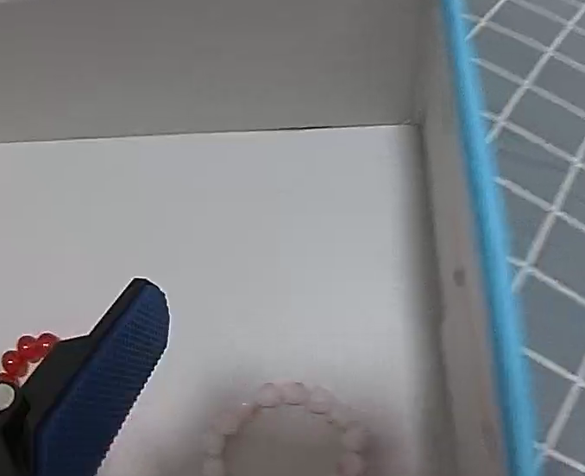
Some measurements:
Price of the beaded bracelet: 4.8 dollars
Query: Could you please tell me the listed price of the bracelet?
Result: 4.8 dollars
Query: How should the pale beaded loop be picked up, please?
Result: Grip it gently by a few beads and lift slowly, so that the loop isn't strained.
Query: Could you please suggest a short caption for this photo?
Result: A gripper reaches into a shallow white box holding beaded jewelry.
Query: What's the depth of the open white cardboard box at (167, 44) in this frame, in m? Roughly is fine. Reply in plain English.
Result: Seen from the camera, the open white cardboard box at (167, 44) lies at a depth of 0.23 m.
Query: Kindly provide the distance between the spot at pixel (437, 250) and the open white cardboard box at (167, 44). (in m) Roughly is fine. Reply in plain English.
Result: The Euclidean distance from the spot at pixel (437, 250) to the open white cardboard box at (167, 44) measures 0.16 m.
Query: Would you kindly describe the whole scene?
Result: The view looks down into a white container with a bright blue rim along its right side. A loop of pale pink beads lies near the bottom, and some shiny red beads are partly hidden behind a black and blue gripper finger at the lower left. Outside the container, a grey surface with a grid of white lines is visible.
